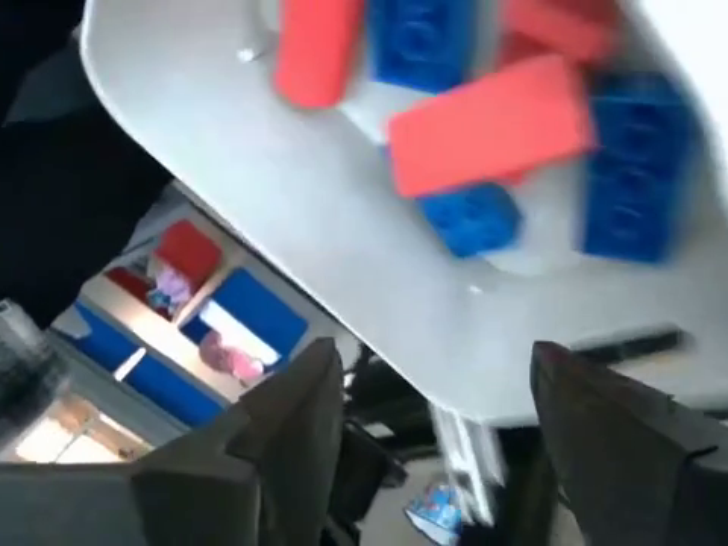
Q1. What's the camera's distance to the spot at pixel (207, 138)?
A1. 184 millimeters.

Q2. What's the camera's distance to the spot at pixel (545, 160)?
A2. 157 millimeters.

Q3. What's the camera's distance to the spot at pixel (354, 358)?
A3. 450 millimeters.

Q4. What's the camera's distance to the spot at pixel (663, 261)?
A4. 180 millimeters.

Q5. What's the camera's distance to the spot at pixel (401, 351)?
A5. 213 millimeters.

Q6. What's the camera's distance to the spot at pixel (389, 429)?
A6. 435 millimeters.

